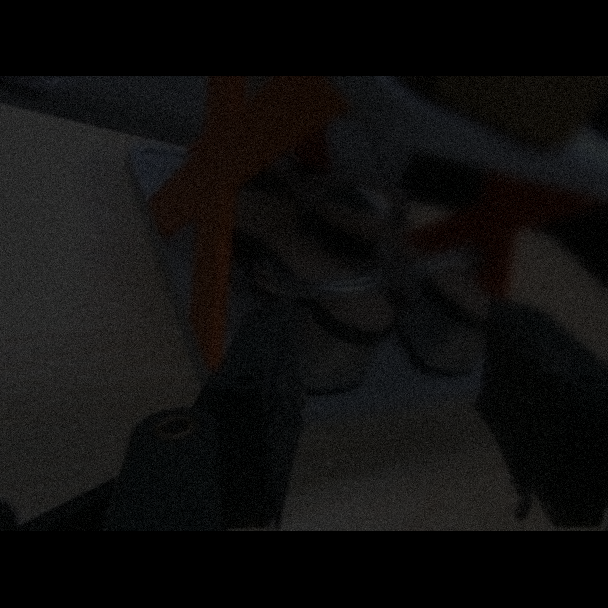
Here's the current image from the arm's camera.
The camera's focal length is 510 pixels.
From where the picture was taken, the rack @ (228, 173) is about 246mm away.
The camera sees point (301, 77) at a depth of 198mm.
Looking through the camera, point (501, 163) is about 183mm away.
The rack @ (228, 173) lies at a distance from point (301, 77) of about 64mm.
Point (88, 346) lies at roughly 256mm from the camera.
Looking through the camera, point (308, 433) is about 270mm away.
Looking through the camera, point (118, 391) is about 244mm away.
